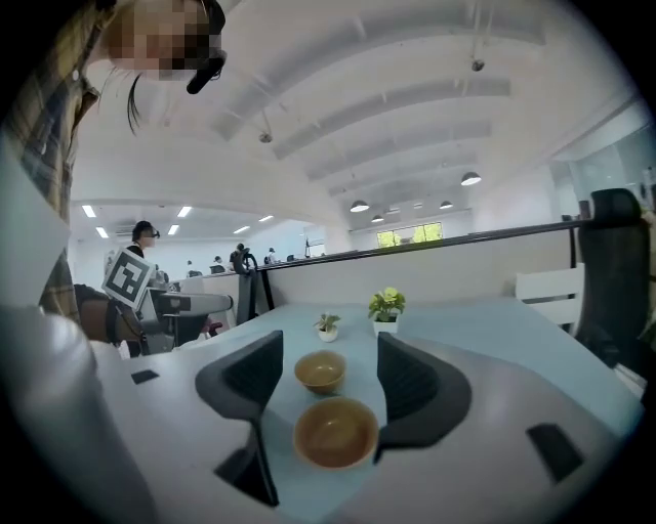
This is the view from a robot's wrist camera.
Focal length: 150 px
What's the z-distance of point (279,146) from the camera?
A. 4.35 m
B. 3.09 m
B.
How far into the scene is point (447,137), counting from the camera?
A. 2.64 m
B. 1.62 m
A.
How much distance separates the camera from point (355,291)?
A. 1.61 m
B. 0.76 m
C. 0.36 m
B.
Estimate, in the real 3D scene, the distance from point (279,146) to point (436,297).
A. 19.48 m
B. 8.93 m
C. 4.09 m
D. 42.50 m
C.
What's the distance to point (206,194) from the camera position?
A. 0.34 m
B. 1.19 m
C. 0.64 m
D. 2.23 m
D.
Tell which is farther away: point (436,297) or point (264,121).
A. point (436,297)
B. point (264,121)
B.
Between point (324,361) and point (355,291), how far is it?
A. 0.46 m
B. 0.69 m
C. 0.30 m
A.
